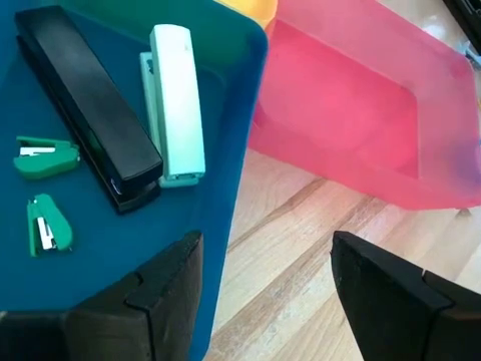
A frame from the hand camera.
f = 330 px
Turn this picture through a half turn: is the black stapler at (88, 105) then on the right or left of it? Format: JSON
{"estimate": "right"}
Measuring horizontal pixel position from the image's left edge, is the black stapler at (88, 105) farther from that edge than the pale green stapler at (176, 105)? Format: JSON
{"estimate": "no"}
